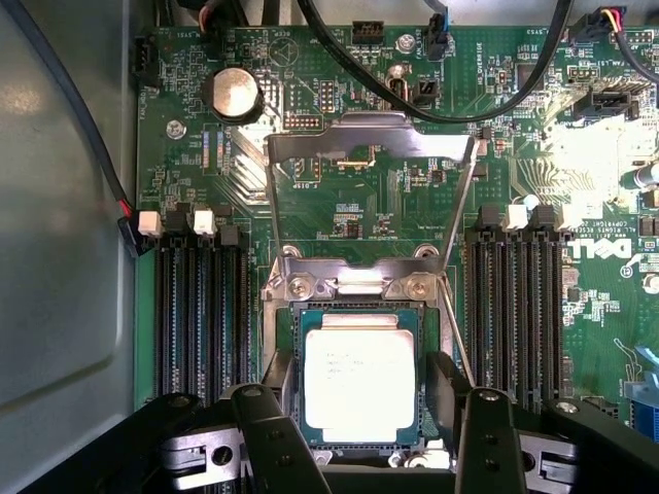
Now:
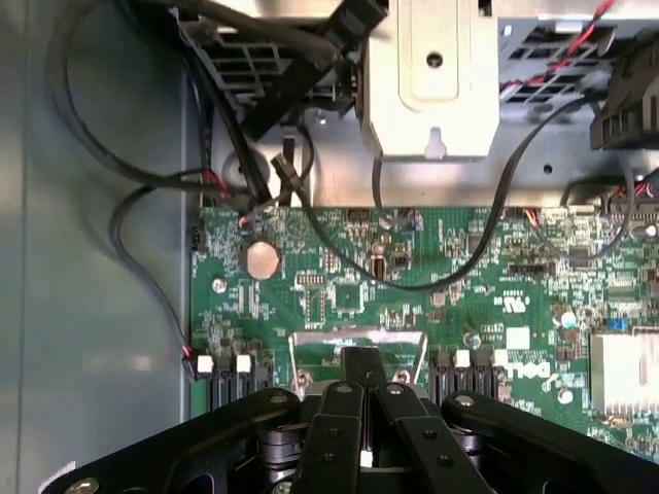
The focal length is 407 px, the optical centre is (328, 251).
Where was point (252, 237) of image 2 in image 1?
[222, 65]
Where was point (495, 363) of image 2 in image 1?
[564, 224]
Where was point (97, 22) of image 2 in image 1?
out of view
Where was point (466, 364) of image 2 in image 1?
[523, 225]
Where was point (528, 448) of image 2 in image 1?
on the gripper
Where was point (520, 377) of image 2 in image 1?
[590, 257]
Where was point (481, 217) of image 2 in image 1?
[534, 41]
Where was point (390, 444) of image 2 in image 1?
on the gripper
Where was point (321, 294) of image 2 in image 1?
hidden
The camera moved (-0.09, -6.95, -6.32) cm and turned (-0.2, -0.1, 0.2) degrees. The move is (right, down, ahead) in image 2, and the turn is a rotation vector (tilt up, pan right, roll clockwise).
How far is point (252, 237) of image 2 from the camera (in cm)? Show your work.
In image 1: (222, 65)
Lens distortion: small
Corrected for the turn = (222, 65) rotated by (0.2, 0.1, -0.2) degrees = (222, 64)
Parallax in y = 64 - 237 = -173 px
Pixels from centre = 64 - 251 = -187 px
Depth = (focal length * move down - pixels from centre * move ahead) / parallax = (407 * (-6.95) - (-187) * (-6.32)) / (-173) = (-2828.65 - 1181.84) / (-173) = -4010.49 / (-173) = 23.2 cm
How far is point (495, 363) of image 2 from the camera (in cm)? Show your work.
In image 1: (564, 224)
Lens distortion: small
Corrected for the turn = (564, 224) rotated by (0.2, 0.1, -0.2) degrees = (565, 222)
Parallax in y = 222 - 363 = -141 px
Pixels from centre = 222 - 251 = -29 px
Depth = (focal length * move down - pixels from centre * move ahead) / parallax = (407 * (-6.95) - (-29) * (-6.32)) / (-141) = (-2828.65 - 183.28) / (-141) = -3011.93 / (-141) = 21.4 cm
